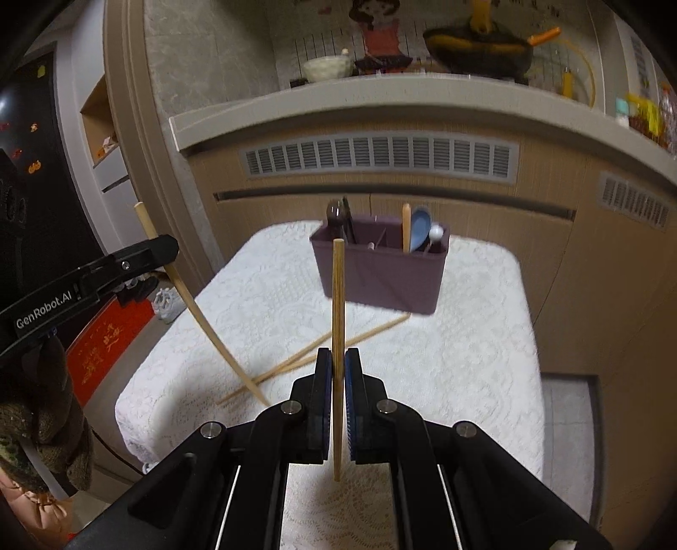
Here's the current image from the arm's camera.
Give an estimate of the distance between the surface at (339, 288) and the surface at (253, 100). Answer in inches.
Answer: 20.3
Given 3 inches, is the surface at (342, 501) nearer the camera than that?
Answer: no
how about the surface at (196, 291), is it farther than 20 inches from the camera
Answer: yes
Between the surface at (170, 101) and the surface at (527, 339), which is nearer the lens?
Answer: surface at (527, 339)
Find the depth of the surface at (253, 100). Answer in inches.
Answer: 16.4
